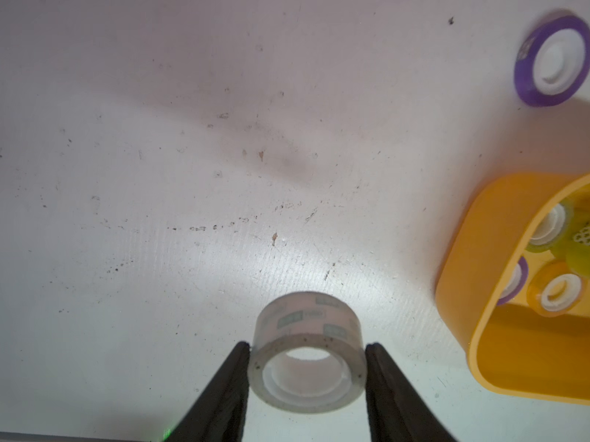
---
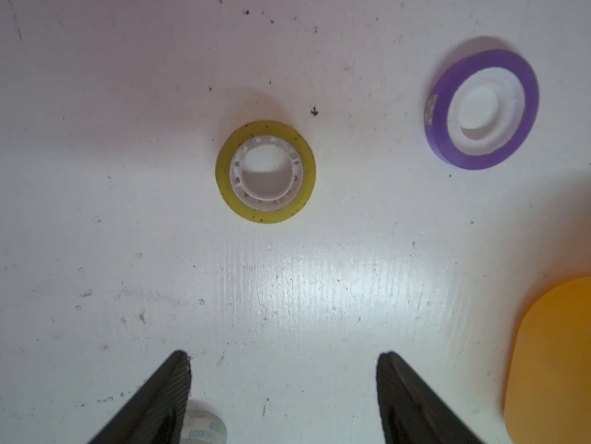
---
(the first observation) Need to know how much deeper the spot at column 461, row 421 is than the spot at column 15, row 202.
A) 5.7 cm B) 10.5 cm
B)
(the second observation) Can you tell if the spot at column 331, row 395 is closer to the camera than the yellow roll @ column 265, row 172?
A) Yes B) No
B)
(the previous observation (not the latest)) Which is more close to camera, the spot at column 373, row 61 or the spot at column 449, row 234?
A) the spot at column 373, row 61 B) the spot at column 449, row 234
A)
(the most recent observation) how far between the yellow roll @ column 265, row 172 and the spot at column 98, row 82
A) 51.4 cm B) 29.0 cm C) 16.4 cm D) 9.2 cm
D)
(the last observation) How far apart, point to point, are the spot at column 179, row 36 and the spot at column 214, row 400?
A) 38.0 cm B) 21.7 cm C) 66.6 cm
B)
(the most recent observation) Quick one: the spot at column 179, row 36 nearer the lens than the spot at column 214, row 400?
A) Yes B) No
A)
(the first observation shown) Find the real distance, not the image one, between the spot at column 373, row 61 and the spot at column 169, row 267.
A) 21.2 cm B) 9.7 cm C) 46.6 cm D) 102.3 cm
A)
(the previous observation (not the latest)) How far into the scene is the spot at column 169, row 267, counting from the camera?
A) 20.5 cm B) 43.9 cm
A)
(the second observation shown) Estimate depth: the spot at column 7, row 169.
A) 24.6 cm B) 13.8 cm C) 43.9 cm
B)
